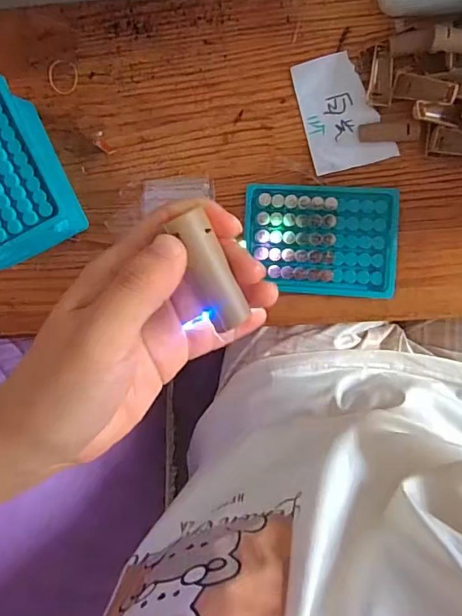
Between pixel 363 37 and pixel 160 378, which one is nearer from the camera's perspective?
pixel 160 378

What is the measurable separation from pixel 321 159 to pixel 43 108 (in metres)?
0.266

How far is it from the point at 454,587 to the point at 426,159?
0.983 feet

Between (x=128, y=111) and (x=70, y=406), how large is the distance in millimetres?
336

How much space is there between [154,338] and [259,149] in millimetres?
259

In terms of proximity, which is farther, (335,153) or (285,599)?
(335,153)

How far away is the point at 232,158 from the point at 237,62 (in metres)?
0.086

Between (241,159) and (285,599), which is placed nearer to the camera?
(285,599)

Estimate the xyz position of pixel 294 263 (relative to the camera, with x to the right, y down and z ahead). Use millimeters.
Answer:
(57, -42, 424)

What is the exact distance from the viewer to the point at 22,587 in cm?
35.8

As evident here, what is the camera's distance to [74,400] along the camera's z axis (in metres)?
0.171

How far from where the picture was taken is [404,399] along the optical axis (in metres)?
0.410

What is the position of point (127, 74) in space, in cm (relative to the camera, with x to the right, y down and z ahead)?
(-9.6, -21.7, 41.6)

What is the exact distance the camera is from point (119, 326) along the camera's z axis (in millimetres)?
173

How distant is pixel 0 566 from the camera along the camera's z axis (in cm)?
33.0

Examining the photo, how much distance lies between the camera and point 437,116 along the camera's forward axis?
0.381 metres

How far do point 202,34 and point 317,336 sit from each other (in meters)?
0.294

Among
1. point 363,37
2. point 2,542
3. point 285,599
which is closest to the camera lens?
point 285,599

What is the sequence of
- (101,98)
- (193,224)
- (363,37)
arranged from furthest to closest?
(101,98) > (363,37) > (193,224)

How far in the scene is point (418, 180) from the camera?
396 mm

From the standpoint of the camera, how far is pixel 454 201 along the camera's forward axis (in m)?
0.400

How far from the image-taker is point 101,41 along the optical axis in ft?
1.346

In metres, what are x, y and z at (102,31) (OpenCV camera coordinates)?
(-0.119, -0.256, 0.408)
